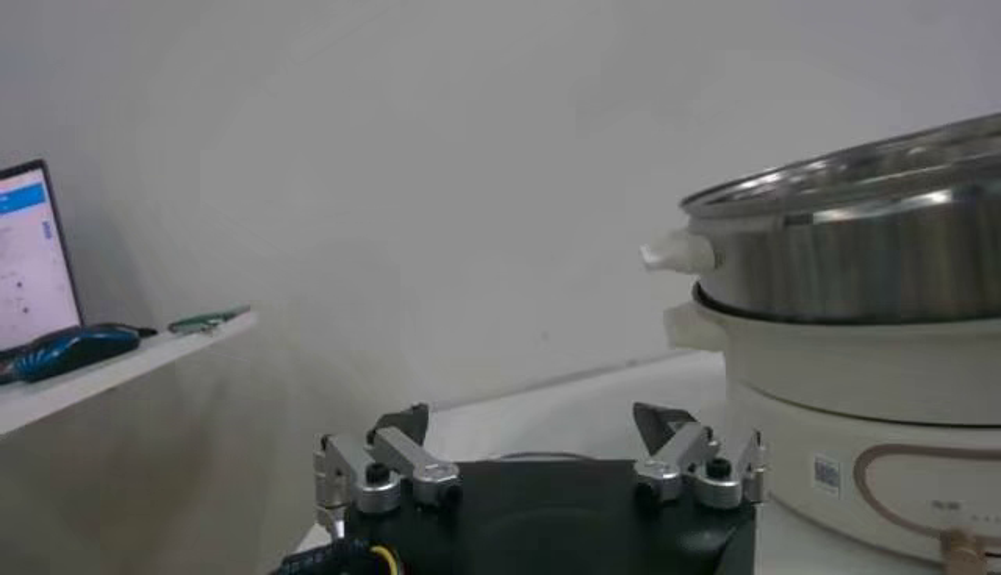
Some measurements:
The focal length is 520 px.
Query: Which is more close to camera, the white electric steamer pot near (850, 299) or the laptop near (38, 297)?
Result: the white electric steamer pot
